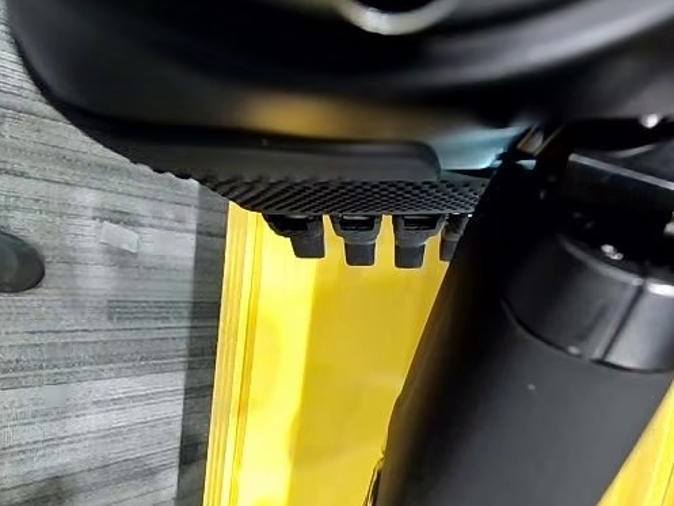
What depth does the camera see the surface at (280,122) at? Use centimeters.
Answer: Close to 6.2 centimeters.
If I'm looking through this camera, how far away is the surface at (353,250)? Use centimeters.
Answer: Its depth is about 19.5 centimeters.
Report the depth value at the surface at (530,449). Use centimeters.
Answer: Close to 7.4 centimeters.
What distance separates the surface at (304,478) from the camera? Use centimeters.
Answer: 55.6 centimeters.
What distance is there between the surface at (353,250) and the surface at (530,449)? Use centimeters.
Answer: It comes to 13.1 centimeters.
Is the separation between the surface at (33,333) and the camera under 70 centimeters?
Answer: Yes.
